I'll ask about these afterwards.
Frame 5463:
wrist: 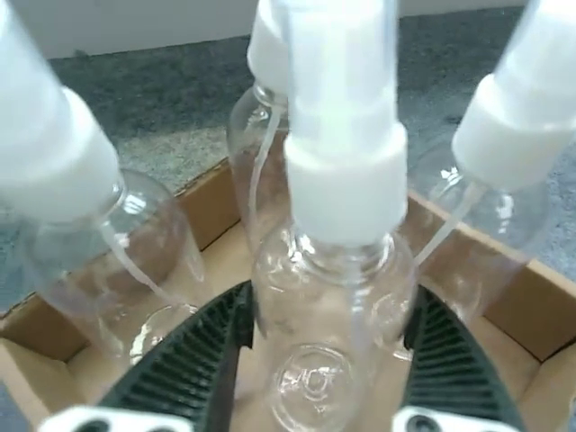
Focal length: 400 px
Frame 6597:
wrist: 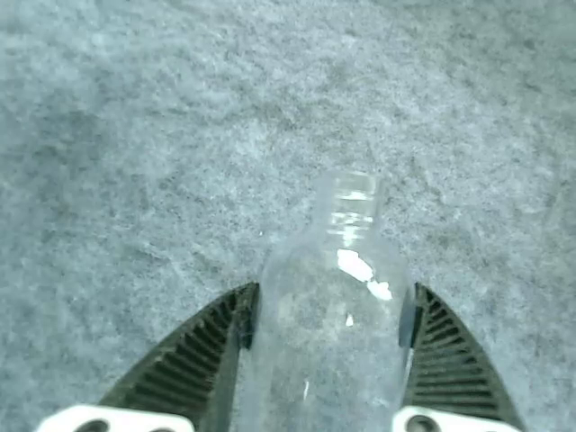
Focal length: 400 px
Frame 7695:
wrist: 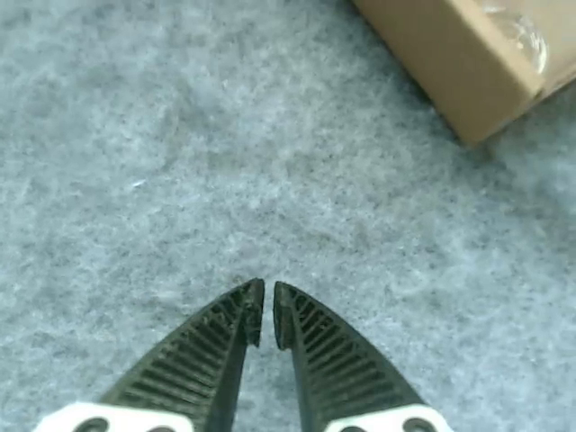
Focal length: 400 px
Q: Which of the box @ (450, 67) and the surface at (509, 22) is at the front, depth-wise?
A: box @ (450, 67)
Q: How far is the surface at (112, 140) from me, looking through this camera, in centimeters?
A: 14.5
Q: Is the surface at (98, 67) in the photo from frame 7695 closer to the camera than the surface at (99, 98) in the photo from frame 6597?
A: Yes.
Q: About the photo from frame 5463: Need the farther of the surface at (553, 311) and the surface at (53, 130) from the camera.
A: surface at (553, 311)
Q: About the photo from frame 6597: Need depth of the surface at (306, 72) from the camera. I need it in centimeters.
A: 19.1
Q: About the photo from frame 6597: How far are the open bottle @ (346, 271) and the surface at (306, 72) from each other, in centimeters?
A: 11.1
